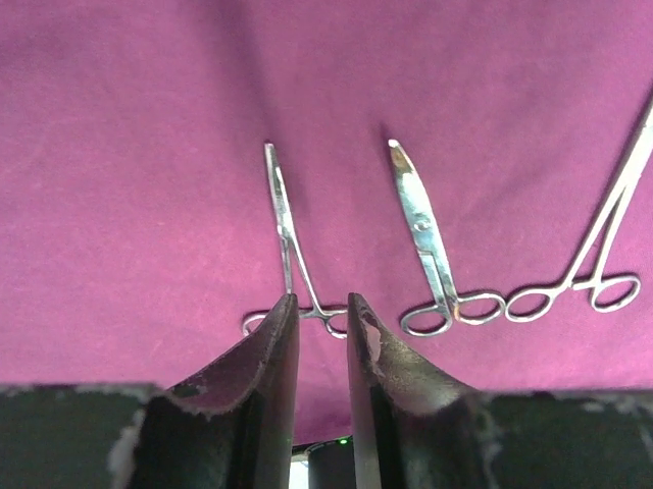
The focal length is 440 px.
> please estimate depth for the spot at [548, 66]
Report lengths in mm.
approx. 133 millimeters
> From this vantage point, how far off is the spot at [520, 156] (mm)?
approx. 157 millimeters
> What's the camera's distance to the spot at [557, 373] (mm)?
approx. 292 millimeters
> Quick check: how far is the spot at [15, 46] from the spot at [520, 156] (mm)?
approx. 161 millimeters
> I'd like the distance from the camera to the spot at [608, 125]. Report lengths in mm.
approx. 150 millimeters
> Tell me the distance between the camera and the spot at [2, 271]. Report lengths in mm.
approx. 187 millimeters
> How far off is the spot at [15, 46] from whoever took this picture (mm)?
approx. 119 millimeters
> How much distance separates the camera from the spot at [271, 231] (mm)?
approx. 179 millimeters
